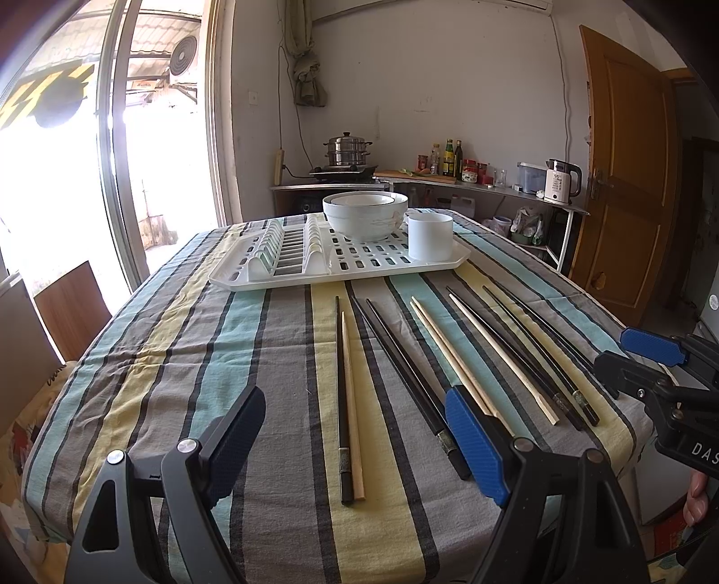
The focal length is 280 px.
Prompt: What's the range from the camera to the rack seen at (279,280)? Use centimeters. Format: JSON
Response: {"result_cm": 33.4}

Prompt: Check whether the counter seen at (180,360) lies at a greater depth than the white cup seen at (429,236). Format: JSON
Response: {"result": false}

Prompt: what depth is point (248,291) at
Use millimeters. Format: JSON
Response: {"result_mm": 349}

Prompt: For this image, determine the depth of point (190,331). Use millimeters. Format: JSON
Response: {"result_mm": 275}

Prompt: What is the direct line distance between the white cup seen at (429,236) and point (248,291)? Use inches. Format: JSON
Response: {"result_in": 10.2}

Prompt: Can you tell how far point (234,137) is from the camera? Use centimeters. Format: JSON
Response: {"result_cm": 115.0}

